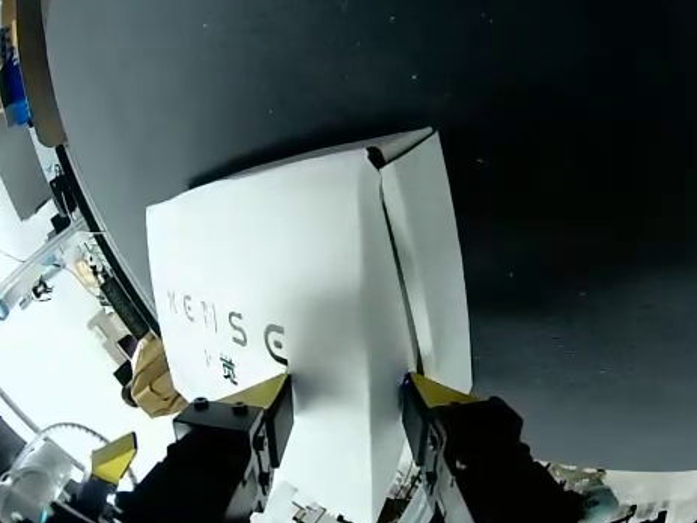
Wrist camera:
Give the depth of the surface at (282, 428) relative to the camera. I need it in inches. 3.9 in or so.
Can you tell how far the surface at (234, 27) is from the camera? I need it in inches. The camera is 4.4 in from the surface at (234, 27).
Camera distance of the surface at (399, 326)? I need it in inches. Depth: 3.9 in.
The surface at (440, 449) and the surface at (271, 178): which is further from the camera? That would be the surface at (271, 178).
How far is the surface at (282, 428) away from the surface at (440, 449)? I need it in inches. Approximately 2.2 in.
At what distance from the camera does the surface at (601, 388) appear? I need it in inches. Roughly 4.3 in.
